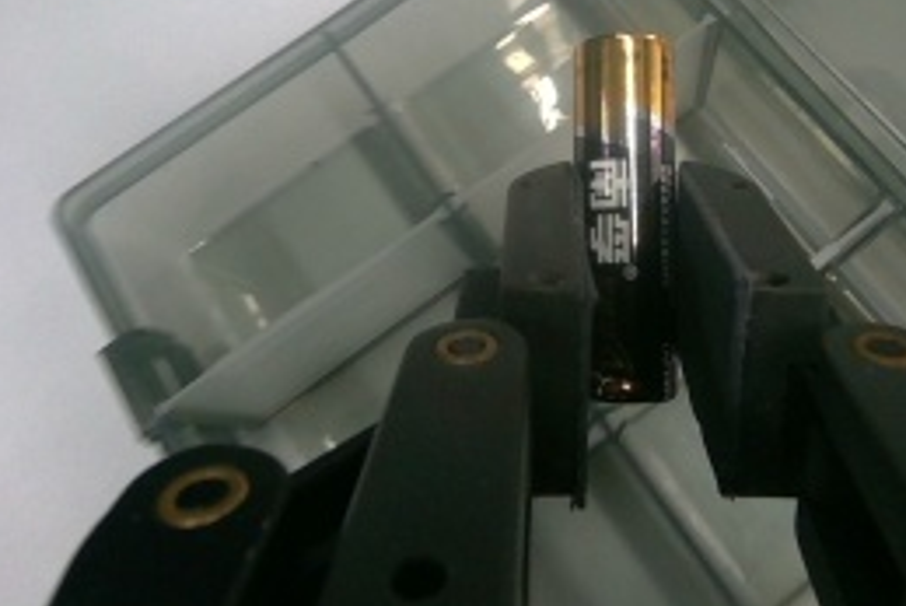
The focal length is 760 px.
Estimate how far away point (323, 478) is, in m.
0.065
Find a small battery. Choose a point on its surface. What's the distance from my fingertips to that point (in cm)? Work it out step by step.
Where the fingertips would meet: at (615, 239), depth ≈ 11.2 cm
Small battery: at (624, 71), depth ≈ 9.6 cm
Forward = object depth − fingertip depth = 9.6 − 11.2 = -1.6 cm
Right of the fingertips ≈ 0.0 cm
Down from the fingertips ≈ -2.2 cm
Straight-line distance = √(forward² + right² + down²) = √((-1.6)² + 0.0² + (-2.2)²) = 2.7 cm
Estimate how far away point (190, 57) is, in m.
0.205
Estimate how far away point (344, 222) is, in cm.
18.5
